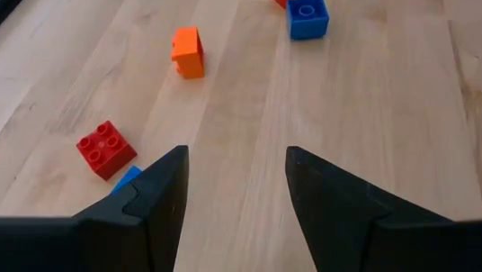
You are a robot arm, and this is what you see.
[request] Looking from the bottom of the picture upward, is the orange block @ [188, 50] seen later than the red block @ [107, 148]?
[reply] Yes.
[request] Does the orange block @ [188, 50] sit sideways between the red block @ [107, 148] and the image's right edge?
[reply] Yes.
[request] If a crop box centered on the red block @ [107, 148] were slid until it was centered on the orange block @ [188, 50], would it slide left or right?
[reply] Right.
